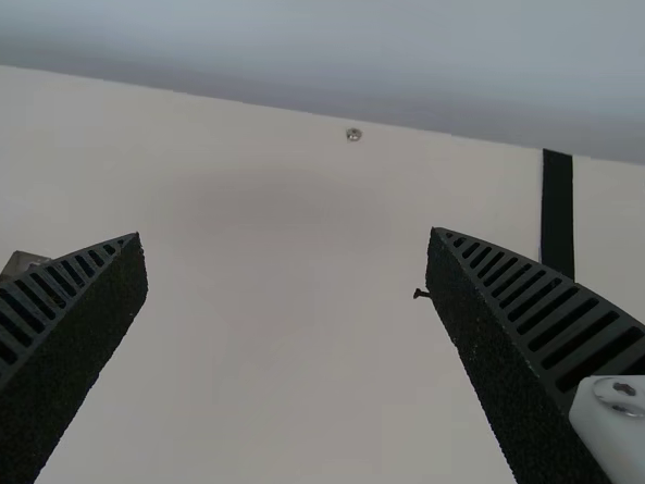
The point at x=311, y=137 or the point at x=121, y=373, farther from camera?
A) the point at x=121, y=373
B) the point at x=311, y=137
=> B)
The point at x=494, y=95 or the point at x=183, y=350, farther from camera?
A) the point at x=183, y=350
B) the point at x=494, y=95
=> B)
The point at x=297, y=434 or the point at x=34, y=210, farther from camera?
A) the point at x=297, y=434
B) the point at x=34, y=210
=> B)
